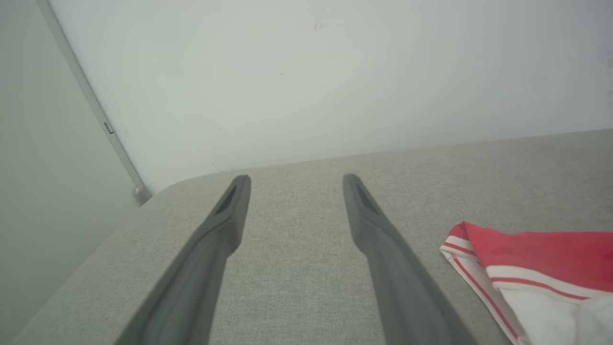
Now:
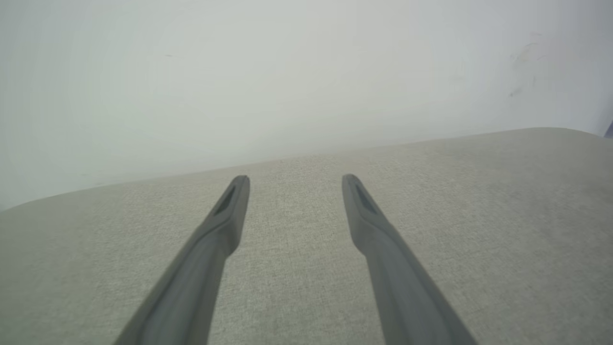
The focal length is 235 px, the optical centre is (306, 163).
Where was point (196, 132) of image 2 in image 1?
[296, 132]
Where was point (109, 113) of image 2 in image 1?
[236, 118]
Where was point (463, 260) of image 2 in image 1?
[530, 221]
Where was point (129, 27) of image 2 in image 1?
[255, 54]
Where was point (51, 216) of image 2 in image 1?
[217, 185]
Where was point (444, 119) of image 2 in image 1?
[529, 117]
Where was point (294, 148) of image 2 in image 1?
[375, 145]
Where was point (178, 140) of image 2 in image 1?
[283, 138]
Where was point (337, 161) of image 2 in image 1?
[421, 152]
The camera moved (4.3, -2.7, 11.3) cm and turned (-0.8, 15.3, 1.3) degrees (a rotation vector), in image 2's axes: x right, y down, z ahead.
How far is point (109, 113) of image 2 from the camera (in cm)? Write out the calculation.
Same point in image 1: (236, 118)
Lens distortion: too large to triangulate
Estimated depth ≈ 48.4 cm
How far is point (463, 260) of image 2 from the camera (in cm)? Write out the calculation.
Same point in image 1: (530, 221)
Lens distortion: too large to triangulate
Estimated depth ≈ 19.2 cm
